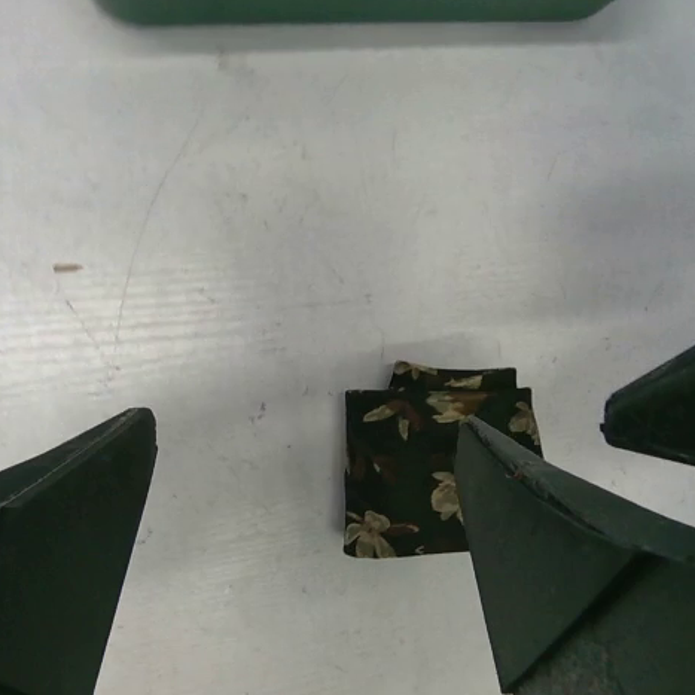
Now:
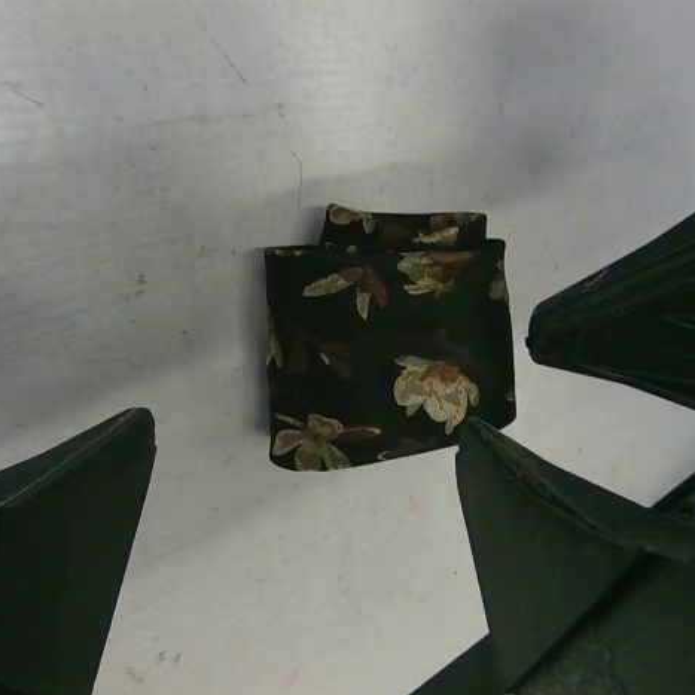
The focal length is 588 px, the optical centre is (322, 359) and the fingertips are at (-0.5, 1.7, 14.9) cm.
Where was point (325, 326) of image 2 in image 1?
[378, 444]
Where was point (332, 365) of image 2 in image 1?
[382, 473]
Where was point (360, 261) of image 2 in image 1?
[402, 398]
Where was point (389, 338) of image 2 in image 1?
[426, 456]
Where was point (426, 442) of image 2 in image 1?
[455, 542]
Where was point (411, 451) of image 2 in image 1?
[444, 549]
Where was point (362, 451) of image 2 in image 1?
[404, 544]
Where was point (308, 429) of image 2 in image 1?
[365, 523]
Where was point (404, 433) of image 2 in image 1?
[438, 533]
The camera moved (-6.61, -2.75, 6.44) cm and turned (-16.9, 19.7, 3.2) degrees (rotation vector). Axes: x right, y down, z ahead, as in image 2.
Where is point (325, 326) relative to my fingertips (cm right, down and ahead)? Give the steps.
Match in image 1: (378, 444)
Lens distortion: small
Without the rotation = (378, 444) rotated by (16.9, -19.7, -3.2) degrees = (171, 270)
Parallax in x = 171 − 325 = -154 px
Pixels from centre = 171 − 322 = -151 px
Depth = (focal length × move right − pixels from centre × move ahead) / parallax = (588 × (-6.61) − (-151) × 6.44) / (-154) = (-3886.68 − (-972.44)) / (-154) = -2914.24 / (-154) = 18.9 cm
Right of the camera = (x − centre x) × depth / focal length = (325 − 322) × 18.9 / 588 = 0.1 cm
Down from the camera = (y − centre y) × depth / focal length = (326 − 359) × 18.9 / 588 = -1.1 cm
Offset = (right, down, depth) − fingertips = (0.1, -1.1, 18.9) − (-0.5, 1.7, 14.9) = (0.6, -2.8, 4.0) cm
Between the fingers? no
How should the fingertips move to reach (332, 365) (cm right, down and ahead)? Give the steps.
Match in image 1: (382, 473)
Lens distortion: small
Without the rotation = (382, 473) rotated by (16.9, -19.7, -3.2) degrees = (177, 299)
Parallax in x = 177 − 332 = -155 px
Pixels from centre = 177 − 322 = -145 px
Depth = (focal length × move right − pixels from centre × move ahead) / parallax = (588 × (-6.61) − (-145) × 6.44) / (-155) = (-3886.68 − (-933.8)) / (-155) = -2952.88 / (-155) = 19.1 cm
Right of the camera = (x − centre x) × depth / focal length = (332 − 322) × 19.1 / 588 = 0.3 cm
Down from the camera = (y − centre y) × depth / focal length = (365 − 359) × 19.1 / 588 = 0.2 cm
Offset = (right, down, depth) − fingertips = (0.3, 0.2, 19.1) − (-0.5, 1.7, 14.9) = (0.8, -1.5, 4.2) cm
Between the fingers? no
